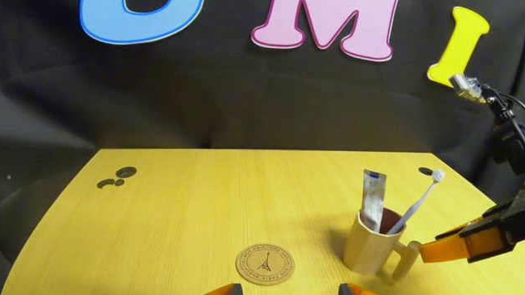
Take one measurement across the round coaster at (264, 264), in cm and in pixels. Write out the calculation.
True size ≈ 9.0 cm
Opposite edges: (235, 265), (294, 265)
Apparent size = 294 - 235 = 59 px
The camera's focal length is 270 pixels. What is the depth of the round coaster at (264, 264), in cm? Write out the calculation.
Distance from the camera = focal length · true size / apparent size = 270 · 9.0 / 59 = 41.2 cm
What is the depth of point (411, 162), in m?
0.804
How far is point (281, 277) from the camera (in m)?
0.370
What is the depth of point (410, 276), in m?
0.392
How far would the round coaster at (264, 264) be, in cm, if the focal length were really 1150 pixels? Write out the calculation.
Distance from the camera = focal length · true size / apparent size = 1150 · 9.0 / 59 = 175.4 cm
